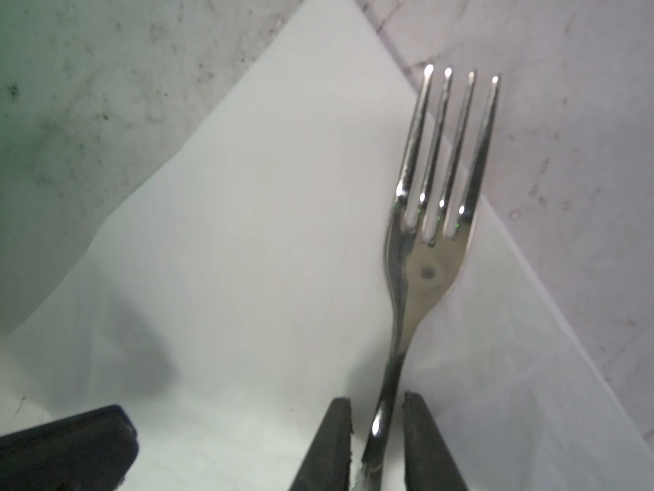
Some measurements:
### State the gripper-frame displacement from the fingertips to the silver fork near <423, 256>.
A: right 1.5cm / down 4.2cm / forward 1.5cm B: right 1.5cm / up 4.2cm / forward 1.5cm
B: right 1.5cm / up 4.2cm / forward 1.5cm

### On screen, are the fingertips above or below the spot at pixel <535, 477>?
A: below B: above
B: above

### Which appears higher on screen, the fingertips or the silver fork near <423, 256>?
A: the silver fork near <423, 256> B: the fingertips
A: the silver fork near <423, 256>

